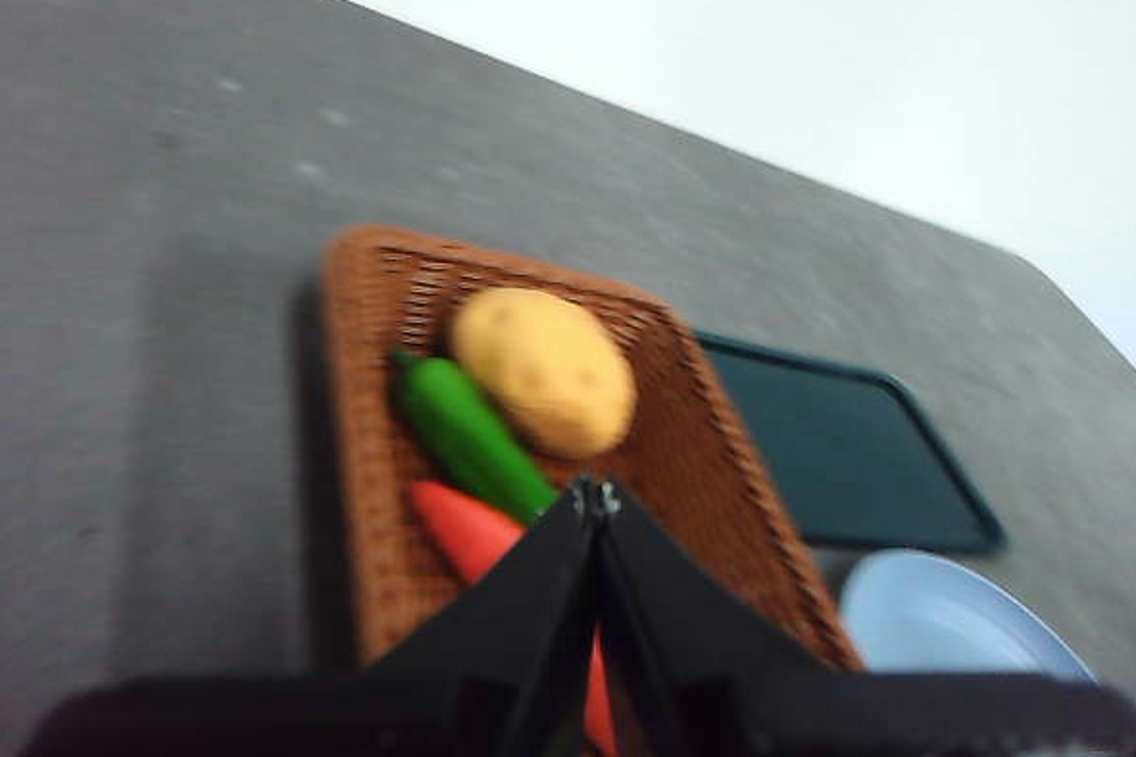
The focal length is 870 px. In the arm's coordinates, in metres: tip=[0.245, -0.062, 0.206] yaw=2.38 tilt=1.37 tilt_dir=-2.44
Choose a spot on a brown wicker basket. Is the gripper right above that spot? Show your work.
Brown wicker basket: at (360, 446)
Spot straight below the gripper: below the image
Gap right in the image ~ -0.024 m
Gap up in the image ~ 0.138 m
Image right, in the arm's axes = (cos(yaw), sin(yaw)) = (cos(2.38), sin(2.38)) = (-0.724, 0.690)
Image up, in the arm's axes = (-sin(yaw), cos(yaw)) = (-0.690, -0.724)
Move = gap right * image right + gap up * image up = -0.024 * (-0.724, 0.690) + 0.138 * (-0.690, -0.724) = (-0.078, -0.116) m
Target = tip + move = (0.245, -0.062) + (-0.078, -0.116) = (0.167, -0.178) m
Length of the move = sqrt((-0.078)**2 + (-0.116)**2) = 0.140 m
Lined up (within 0.02 m)? 0.140 >= 0.02, so no
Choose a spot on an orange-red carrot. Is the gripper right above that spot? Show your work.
Orange-red carrot: at (468, 531)
Spot straight below the gripper: below the image
Gap right in the image ~ 0.028 m
Gap up in the image ~ 0.150 m
Image right, in the arm's axes = (cos(yaw), sin(yaw)) = (cos(2.38), sin(2.38)) = (-0.724, 0.690)
Image up, in the arm's axes = (-sin(yaw), cos(yaw)) = (-0.690, -0.724)
Move = gap right * image right + gap up * image up = 0.028 * (-0.724, 0.690) + 0.150 * (-0.690, -0.724) = (-0.124, -0.089) m
Target = tip + move = (0.245, -0.062) + (-0.124, -0.089) = (0.121, -0.151) m
Length of the move = sqrt((-0.124)**2 + (-0.089)**2) = 0.153 m
Lined up (within 0.02 m)? 0.153 >= 0.02, so no
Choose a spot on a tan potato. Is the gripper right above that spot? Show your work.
Tan potato: at (544, 371)
Spot straight below the gripper: below the image
Gap right in the image ~ 0.041 m
Gap up in the image ~ 0.223 m
Image right, in the arm's axes = (cos(yaw), sin(yaw)) = (cos(2.38), sin(2.38)) = (-0.724, 0.690)
Image up, in the arm's axes = (-sin(yaw), cos(yaw)) = (-0.690, -0.724)
Move = gap right * image right + gap up * image up = 0.041 * (-0.724, 0.690) + 0.223 * (-0.690, -0.724) = (-0.184, -0.133) m
Target = tip + move = (0.245, -0.062) + (-0.184, -0.133) = (0.061, -0.195) m
Length of the move = sqrt((-0.184)**2 + (-0.133)**2) = 0.227 m
Lined up (within 0.02 m)? 0.227 >= 0.02, so no
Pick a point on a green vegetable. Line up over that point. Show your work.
Green vegetable: at (469, 433)
Spot straight below the gripper: below the image
Gap right in the image ~ 0.019 m
Gap up in the image ~ 0.194 m
Image right, in the arm's axes = (cos(yaw), sin(yaw)) = (cos(2.38), sin(2.38)) = (-0.724, 0.690)
Image up, in the arm's axes = (-sin(yaw), cos(yaw)) = (-0.690, -0.724)
Move = gap right * image right + gap up * image up = 0.019 * (-0.724, 0.690) + 0.194 * (-0.690, -0.724) = (-0.148, -0.127) m
Target = tip + move = (0.245, -0.062) + (-0.148, -0.127) = (0.097, -0.189) m
Length of the move = sqrt((-0.148)**2 + (-0.127)**2) = 0.195 m
Lined up already (within 0.02 m)? 0.195 >= 0.02, so no
